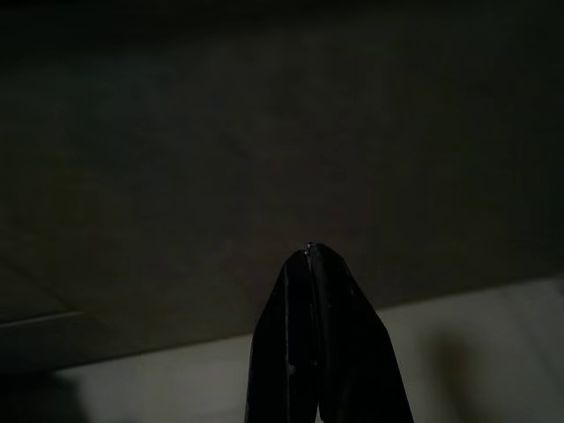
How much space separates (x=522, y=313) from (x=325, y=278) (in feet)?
3.122

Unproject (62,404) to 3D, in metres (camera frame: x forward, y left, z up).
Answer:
(0.829, 0.502, -0.460)

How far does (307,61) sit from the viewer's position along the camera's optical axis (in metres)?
0.295

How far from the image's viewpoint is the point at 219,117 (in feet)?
1.059

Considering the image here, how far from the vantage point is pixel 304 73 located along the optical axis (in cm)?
30.3

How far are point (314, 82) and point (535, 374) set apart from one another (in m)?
0.845

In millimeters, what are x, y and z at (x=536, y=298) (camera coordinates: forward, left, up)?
(833, -613, -215)

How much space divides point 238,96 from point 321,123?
8.7 centimetres

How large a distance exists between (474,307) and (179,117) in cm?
81.8

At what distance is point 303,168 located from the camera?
391 millimetres

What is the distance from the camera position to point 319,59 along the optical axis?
0.295 metres

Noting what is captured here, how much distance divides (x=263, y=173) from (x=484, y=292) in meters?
0.725

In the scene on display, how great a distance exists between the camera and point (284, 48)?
283mm

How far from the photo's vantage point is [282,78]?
11.93 inches

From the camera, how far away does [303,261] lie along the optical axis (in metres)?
0.089

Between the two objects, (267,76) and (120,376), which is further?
(120,376)

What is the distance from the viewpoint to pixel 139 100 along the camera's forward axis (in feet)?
0.972

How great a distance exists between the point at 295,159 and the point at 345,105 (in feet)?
0.251

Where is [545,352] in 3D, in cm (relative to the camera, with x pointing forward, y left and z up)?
(78.5, -59.6, -32.4)
